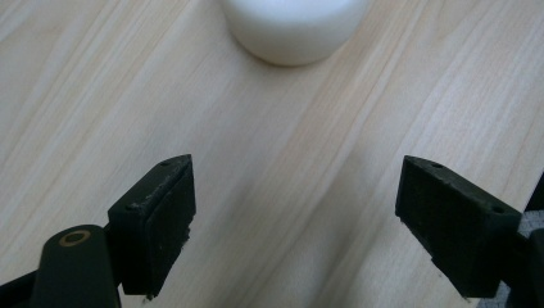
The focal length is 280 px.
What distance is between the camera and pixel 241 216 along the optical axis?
0.420 ft

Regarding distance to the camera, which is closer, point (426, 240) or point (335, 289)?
point (426, 240)

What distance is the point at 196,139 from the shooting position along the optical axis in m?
0.133

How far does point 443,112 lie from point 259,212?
0.320ft

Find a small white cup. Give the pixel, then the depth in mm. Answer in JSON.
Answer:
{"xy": [295, 30], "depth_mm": 104}

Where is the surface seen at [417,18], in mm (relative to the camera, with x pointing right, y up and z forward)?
(71, 67, 136)

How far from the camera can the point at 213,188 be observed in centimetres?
13.0

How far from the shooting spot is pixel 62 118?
137 millimetres

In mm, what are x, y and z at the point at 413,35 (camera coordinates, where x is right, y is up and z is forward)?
(69, 58, 135)

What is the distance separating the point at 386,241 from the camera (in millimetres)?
124

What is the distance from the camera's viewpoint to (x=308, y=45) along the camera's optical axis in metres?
0.113

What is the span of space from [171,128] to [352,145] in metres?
0.086

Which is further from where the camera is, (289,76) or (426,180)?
(289,76)

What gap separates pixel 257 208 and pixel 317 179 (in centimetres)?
3.1

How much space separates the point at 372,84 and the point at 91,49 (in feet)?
0.466

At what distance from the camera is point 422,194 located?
0.083m

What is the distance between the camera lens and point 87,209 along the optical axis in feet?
0.432
